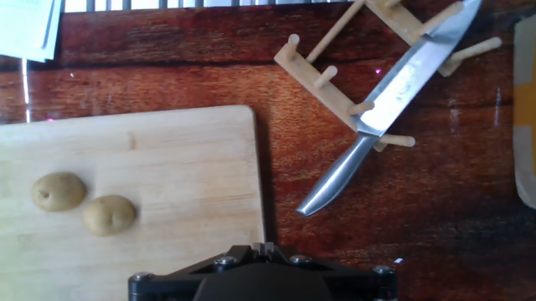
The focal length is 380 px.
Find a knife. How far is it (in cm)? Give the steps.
Location: (397, 89)
Opposite edges: (371, 92), (399, 114)
Span in the image = sqrt((399 - 371)**2 + (114 - 92)**2) = 36 px
True span ~ 3.9 cm
Distance = focal length * true span / span in the image = 380 * 3.9 / 36 = 41.2 cm
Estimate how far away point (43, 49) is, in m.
0.416
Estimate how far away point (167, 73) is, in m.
0.423
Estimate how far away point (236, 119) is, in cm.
40.7
